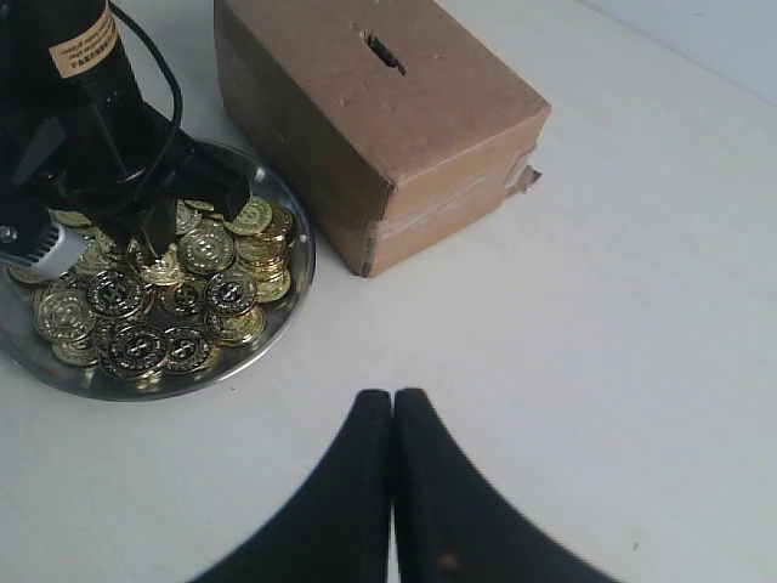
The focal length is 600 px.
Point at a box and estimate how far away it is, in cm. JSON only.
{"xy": [378, 109], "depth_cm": 35.5}
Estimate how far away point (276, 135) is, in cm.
41.4
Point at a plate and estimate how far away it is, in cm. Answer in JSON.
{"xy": [298, 279], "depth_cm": 39.2}
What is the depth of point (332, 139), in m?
0.353
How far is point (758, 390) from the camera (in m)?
0.414
